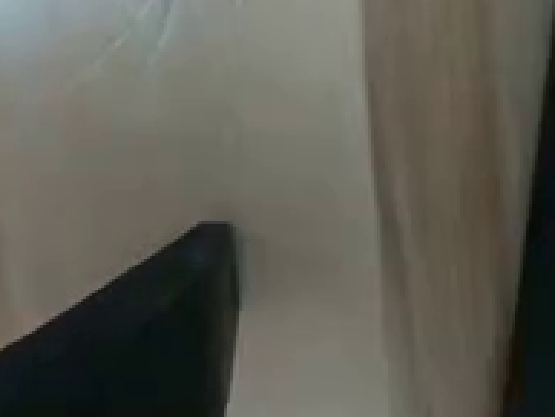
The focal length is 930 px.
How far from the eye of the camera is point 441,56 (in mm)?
99

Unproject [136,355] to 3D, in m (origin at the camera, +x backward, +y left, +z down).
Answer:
(-0.076, 0.011, 0.011)

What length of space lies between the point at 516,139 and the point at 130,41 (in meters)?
0.043

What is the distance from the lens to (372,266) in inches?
4.19

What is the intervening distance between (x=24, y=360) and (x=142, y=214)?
0.033 m

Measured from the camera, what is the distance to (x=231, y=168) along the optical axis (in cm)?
10.3

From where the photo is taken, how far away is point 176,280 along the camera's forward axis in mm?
90

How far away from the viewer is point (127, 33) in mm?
99

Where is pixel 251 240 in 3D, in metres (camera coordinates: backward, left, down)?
(-0.106, 0.003, 0.003)

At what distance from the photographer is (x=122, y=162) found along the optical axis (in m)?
0.103

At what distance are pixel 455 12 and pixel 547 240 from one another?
0.027 m

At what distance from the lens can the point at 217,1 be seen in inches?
3.85

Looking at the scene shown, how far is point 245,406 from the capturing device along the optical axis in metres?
0.112

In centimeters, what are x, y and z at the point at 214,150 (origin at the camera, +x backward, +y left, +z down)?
(-10.3, 0.7, -0.6)

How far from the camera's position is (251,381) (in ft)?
0.364
